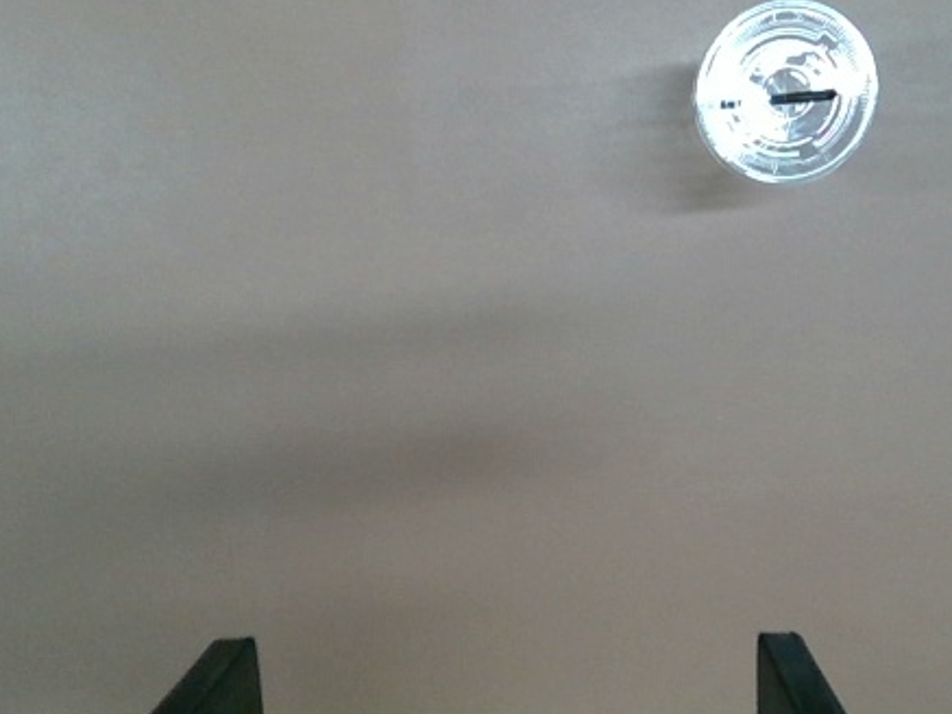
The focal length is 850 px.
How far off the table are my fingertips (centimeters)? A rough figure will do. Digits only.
46

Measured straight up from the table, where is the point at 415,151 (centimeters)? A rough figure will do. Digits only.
0

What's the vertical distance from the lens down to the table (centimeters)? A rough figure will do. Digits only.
61

